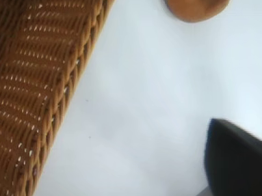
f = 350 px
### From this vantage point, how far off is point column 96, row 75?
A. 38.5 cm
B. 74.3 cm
A.

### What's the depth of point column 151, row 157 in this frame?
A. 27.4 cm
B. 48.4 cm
B.

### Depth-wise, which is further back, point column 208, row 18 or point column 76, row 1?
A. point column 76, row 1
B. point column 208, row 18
B.

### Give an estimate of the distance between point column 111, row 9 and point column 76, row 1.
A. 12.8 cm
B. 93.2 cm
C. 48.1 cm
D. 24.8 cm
A.

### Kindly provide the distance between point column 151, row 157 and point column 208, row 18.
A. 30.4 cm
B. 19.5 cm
B.

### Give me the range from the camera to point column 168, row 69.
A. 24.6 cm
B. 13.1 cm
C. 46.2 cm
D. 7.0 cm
C.

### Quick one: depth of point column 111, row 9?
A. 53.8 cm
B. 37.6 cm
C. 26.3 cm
B.

